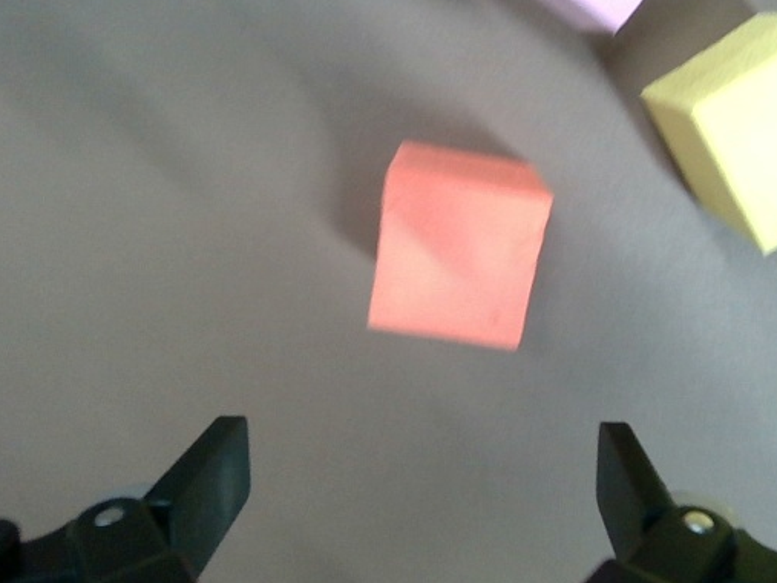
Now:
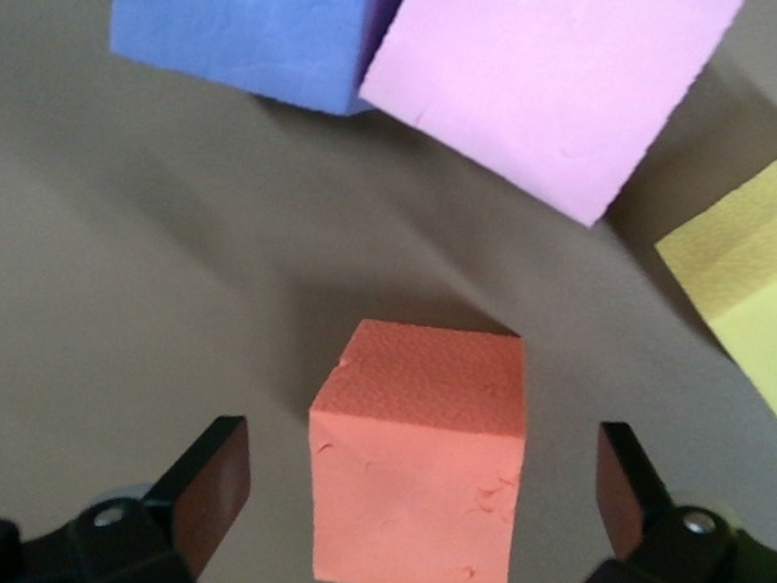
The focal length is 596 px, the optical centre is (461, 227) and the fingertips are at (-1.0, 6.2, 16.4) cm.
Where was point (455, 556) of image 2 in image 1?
[485, 301]
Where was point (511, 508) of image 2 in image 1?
[533, 260]
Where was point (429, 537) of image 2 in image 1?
[467, 285]
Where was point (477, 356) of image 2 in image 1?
[502, 164]
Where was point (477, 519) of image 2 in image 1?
[505, 269]
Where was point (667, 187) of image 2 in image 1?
[653, 46]
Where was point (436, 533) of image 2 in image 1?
[472, 281]
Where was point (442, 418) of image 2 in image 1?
[486, 184]
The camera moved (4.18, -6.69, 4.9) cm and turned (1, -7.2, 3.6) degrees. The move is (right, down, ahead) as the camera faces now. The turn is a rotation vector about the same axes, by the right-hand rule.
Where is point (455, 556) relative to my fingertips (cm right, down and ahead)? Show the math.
In image 1: (485, 301)
Lens distortion: small
With the camera's turn undone = (485, 301) rotated by (-1, 7.2, -3.6) degrees = (566, 309)
Shift in y = 309 − 556 = -247 px
Pixels from centre = 309 − 227 = 82 px
Depth = (focal length × move down − pixels from centre × move ahead) / shift = (596 × (-6.69) − 82 × 4.9) / (-247) = (-3987.24 − 401.8) / (-247) = -4389.04 / (-247) = 17.8 cm
Right of the camera = (x − centre x) × depth / focal length = (455 − 461) × 17.8 / 596 = -0.2 cm
Down from the camera = (y − centre y) × depth / focal length = (556 − 227) × 17.8 / 596 = 9.8 cm
From the fingertips = (right, down, depth) − fingertips = (-0.2, 9.8, 17.8) − (-1.0, 6.2, 16.4) = (0.8, 3.6, 1.4) cm
Is that point where the fingertips would close? no
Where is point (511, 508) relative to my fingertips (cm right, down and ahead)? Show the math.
In image 1: (533, 260)
Lens distortion: small
With the camera's turn undone = (533, 260) rotated by (-1, 7.2, -3.6) degrees = (613, 264)
Shift in y = 264 − 508 = -244 px
Pixels from centre = 264 − 227 = 37 px
Depth = (focal length × move down − pixels from centre × move ahead) / shift = (596 × (-6.69) − 37 × 4.9) / (-244) = (-3987.24 − 181.3) / (-244) = -4168.54 / (-244) = 17.1 cm
Right of the camera = (x − centre x) × depth / focal length = (511 − 461) × 17.1 / 596 = 1.4 cm
Down from the camera = (y − centre y) × depth / focal length = (508 − 227) × 17.1 / 596 = 8.1 cm
From the fingertips = (right, down, depth) − fingertips = (1.4, 8.1, 17.1) − (-1.0, 6.2, 16.4) = (2.4, 1.9, 0.7) cm
Is that point where the fingertips would close? no
